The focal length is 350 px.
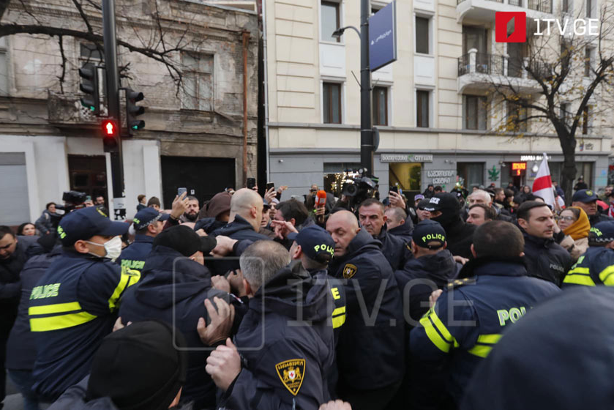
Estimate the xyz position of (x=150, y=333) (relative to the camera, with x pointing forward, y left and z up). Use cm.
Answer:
(125, 56, -46)

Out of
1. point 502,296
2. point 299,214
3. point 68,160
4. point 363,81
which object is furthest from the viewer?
point 68,160

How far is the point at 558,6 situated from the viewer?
1748cm

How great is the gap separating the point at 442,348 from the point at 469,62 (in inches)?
700

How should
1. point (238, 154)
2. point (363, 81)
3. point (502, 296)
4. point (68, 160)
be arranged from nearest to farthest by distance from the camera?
point (502, 296) → point (363, 81) → point (68, 160) → point (238, 154)

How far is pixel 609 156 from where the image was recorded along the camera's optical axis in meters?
25.6

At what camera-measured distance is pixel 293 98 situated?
1446cm

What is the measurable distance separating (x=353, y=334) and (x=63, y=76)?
10513 mm

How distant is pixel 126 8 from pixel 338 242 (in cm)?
1405

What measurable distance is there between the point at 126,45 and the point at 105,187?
18.7ft

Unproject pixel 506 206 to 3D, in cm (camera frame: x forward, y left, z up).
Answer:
(959, -531, -3)

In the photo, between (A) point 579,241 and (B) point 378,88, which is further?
(B) point 378,88

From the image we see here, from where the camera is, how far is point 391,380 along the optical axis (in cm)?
272

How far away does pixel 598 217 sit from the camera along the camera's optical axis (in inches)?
217

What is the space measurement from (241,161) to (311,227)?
41.7 feet

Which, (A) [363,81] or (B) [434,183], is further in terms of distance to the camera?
(B) [434,183]

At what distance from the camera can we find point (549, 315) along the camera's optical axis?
575 mm

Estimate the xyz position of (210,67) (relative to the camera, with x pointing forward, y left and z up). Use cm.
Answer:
(1447, 401, 568)

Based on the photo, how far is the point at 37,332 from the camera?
2220 mm

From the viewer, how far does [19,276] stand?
11.8 ft

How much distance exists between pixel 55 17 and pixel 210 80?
5447 millimetres

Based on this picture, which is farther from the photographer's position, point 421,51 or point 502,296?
point 421,51

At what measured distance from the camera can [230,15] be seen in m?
14.4
